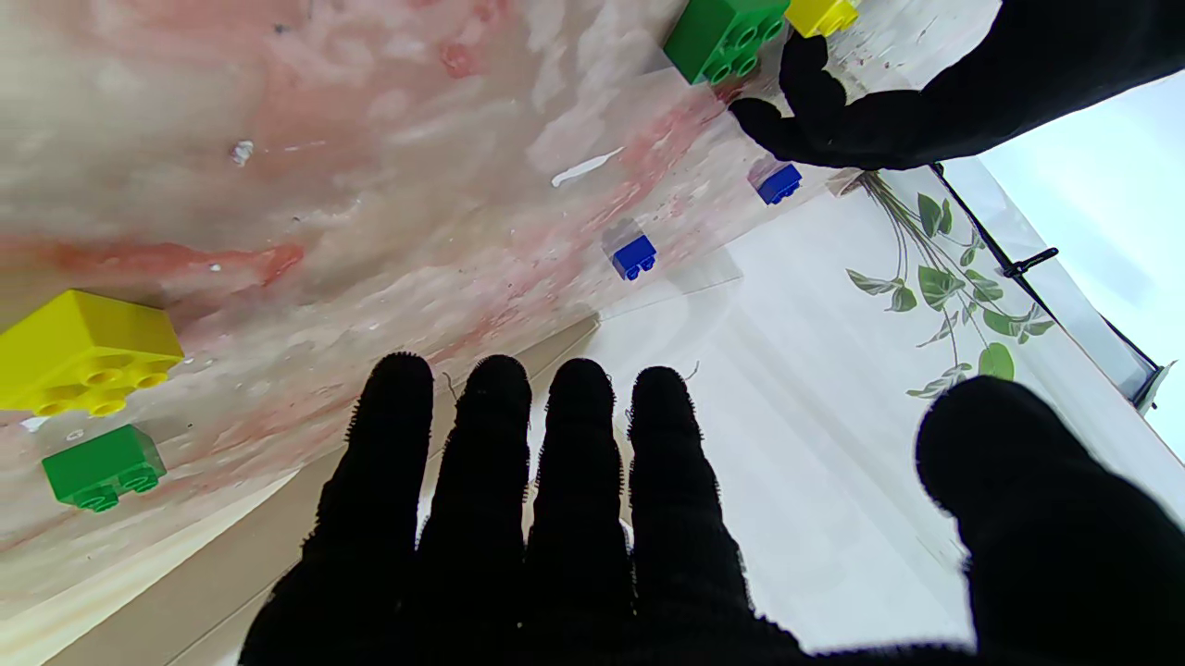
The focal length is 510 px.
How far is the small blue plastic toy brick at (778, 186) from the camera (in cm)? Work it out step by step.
Physical span ≈ 4.3 cm
Edges: (762, 198), (799, 173)
Span in pixels = √((799 − 762)² + (198 − 173)²) = 45 px
Distance from the camera = focal length × physical span / span in pixels = 510 × 4.3 / 45 = 48.7 cm
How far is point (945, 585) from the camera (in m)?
0.64
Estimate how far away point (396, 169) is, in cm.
17.1
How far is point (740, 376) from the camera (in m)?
0.69
